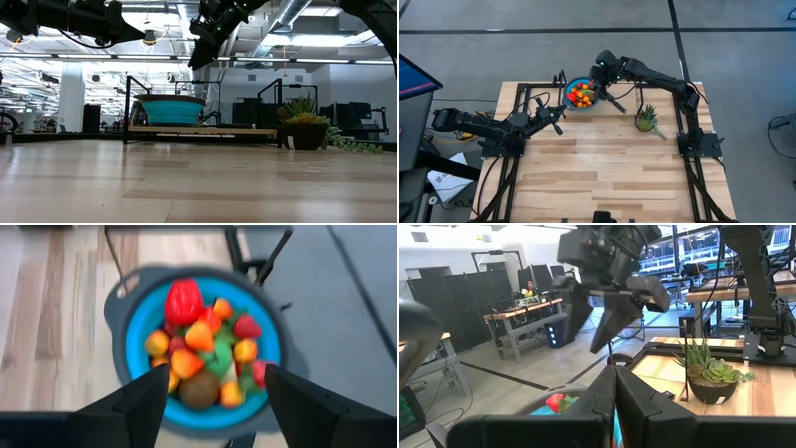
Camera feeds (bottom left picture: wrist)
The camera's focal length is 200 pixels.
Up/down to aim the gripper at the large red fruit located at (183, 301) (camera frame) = up
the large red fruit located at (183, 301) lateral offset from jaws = left by 29 millimeters
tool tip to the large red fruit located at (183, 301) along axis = 149 millimeters
